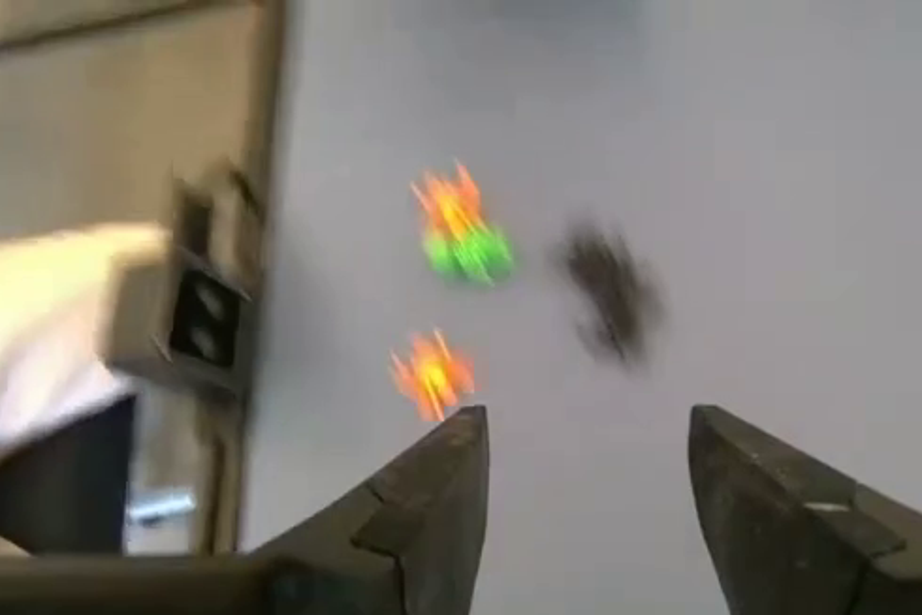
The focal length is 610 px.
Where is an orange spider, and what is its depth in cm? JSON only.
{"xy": [435, 377], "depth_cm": 24.4}
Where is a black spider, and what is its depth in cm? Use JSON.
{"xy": [599, 264], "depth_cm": 24.7}
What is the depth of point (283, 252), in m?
0.280
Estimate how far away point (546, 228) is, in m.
0.258
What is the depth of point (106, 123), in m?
0.331
